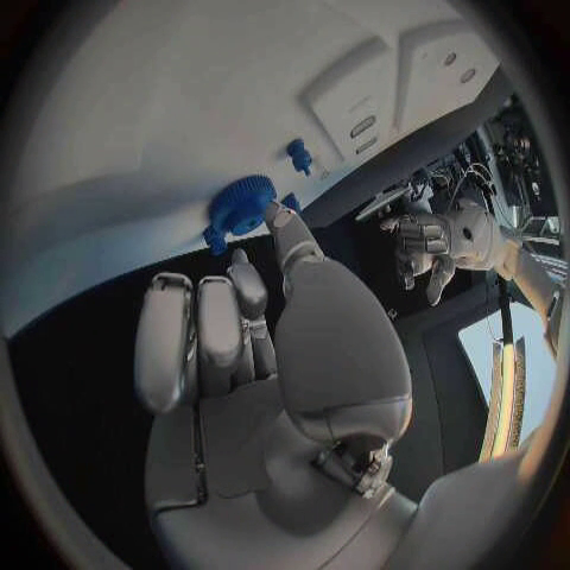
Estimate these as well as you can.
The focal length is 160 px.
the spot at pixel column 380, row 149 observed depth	5.9 inches
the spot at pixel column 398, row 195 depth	44.4 inches
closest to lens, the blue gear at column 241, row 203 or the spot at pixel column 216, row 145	the spot at pixel column 216, row 145
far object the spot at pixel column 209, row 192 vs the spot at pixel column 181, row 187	the spot at pixel column 209, row 192
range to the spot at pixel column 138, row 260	4.1 inches
